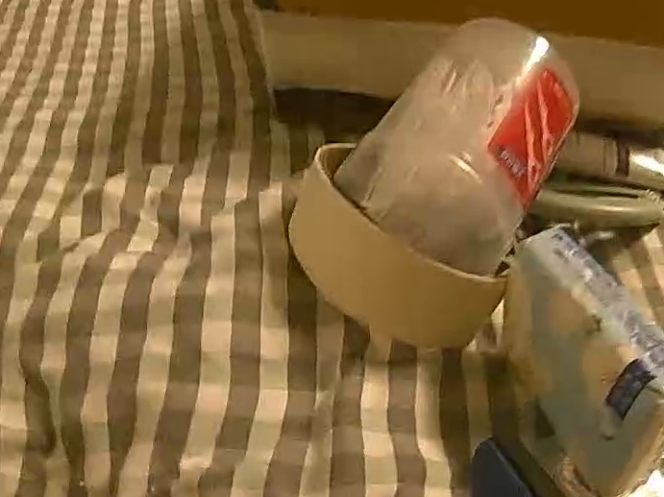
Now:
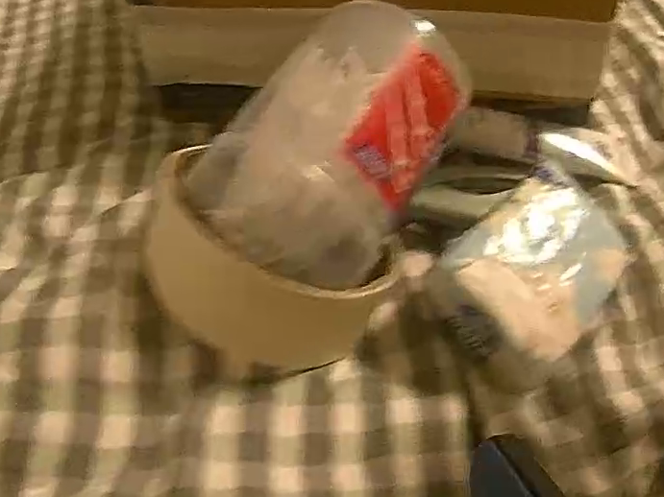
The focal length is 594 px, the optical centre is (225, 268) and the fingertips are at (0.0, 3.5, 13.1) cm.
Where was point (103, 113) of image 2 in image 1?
[221, 112]
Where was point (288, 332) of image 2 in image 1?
[434, 312]
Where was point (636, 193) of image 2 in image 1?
out of view
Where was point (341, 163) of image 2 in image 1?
[480, 162]
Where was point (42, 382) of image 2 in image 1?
[198, 355]
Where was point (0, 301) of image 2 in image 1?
[148, 279]
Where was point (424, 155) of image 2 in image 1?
[546, 160]
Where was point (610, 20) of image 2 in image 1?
out of view
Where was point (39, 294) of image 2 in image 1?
[187, 273]
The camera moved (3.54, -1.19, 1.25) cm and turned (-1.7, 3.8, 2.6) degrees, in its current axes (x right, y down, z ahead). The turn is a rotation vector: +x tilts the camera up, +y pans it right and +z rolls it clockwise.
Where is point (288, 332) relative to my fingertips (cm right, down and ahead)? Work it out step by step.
In image 1: (434, 312)
Lens distortion: too large to triangulate
Depth ≈ 16.6 cm
Right of the camera = (x - centre x) · depth / focal length = (288 - 225) · 16.6 / 594 = 1.8 cm
Down from the camera = (y - centre y) · depth / focal length = (332 - 268) · 16.6 / 594 = 1.8 cm
From the fingertips = (right, down, depth) - fingertips = (1.8, 1.8, 16.6) - (0.0, 3.5, 13.1) = (1.8, -1.7, 3.5) cm
Between the fingers? no
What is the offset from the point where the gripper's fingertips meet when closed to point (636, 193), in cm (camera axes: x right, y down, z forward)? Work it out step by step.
In image 1: out of view, so can't triangulate
Depth ≈ 21.3 cm
Right of the camera ≈ 18.0 cm
Down from the camera ≈ -3.3 cm
From the fingertips = (right, down, depth) - fingertips = (18.0, -3.3, 21.3) - (0.0, 3.5, 13.1) = (18.0, -6.8, 8.2) cm
Between the fingers? no
